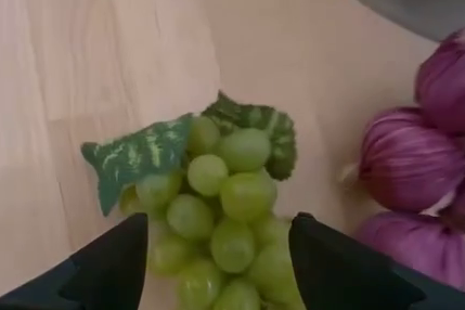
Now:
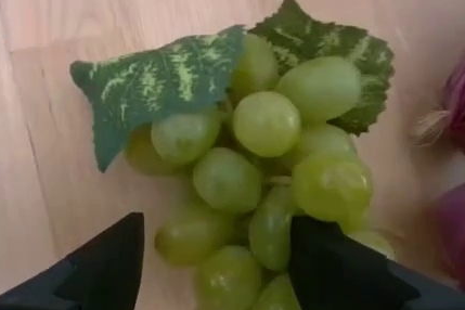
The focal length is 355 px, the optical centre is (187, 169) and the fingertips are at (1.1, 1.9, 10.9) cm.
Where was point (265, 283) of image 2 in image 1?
[224, 285]
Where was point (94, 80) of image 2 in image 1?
[97, 156]
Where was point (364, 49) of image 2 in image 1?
[276, 118]
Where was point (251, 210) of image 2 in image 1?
[209, 232]
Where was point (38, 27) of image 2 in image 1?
[68, 106]
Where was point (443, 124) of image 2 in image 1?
[355, 173]
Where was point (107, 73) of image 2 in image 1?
[106, 151]
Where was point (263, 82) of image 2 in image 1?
[209, 147]
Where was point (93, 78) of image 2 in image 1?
[97, 155]
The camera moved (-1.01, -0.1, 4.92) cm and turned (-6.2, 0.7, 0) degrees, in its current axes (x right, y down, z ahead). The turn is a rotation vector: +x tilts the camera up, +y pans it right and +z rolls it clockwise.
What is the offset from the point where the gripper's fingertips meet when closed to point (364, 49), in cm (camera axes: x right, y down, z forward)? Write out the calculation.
In image 1: (276, 118)
Lens distortion: small
With the camera's turn undone = (276, 118) rotated by (6.2, -0.7, 0) degrees = (273, 78)
Disparity in x = 273 - 364 = -91 px
Pixels from centre = 273 - 187 = 86 px
Depth = (focal length * move right - pixels from centre * move ahead) / disparity = (355 * (-1.01) - 86 * 4.92) / (-91) = (-358.55 - 423.12) / (-91) = -781.67 / (-91) = 8.6 cm
Right of the camera = (x - centre x) * depth / focal length = (364 - 187) * 8.6 / 355 = 4.3 cm
Down from the camera = (y - centre y) * depth / focal length = (49 - 169) * 8.6 / 355 = -2.9 cm
From the fingertips = (right, down, depth) - fingertips = (4.3, -2.9, 8.6) - (1.1, 1.9, 10.9) = (3.2, -4.8, -2.3) cm
Between the fingers? no
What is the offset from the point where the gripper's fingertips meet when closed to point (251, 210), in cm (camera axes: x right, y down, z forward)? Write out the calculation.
In image 1: (209, 232)
Lens distortion: small
With the camera's turn undone = (209, 232) rotated by (6.2, -0.7, 0) degrees = (204, 193)
Disparity in x = 204 - 251 = -47 px
Pixels from centre = 204 - 187 = 17 px
Depth = (focal length * move right - pixels from centre * move ahead) / disparity = (355 * (-1.01) - 17 * 4.92) / (-47) = (-358.55 - 83.64) / (-47) = -442.19 / (-47) = 9.4 cm
Right of the camera = (x - centre x) * depth / focal length = (251 - 187) * 9.4 / 355 = 1.7 cm
Down from the camera = (y - centre y) * depth / focal length = (210 - 169) * 9.4 / 355 = 1.1 cm
From the fingertips = (right, down, depth) - fingertips = (1.7, 1.1, 9.4) - (1.1, 1.9, 10.9) = (0.6, -0.8, -1.5) cm
Between the fingers? maybe
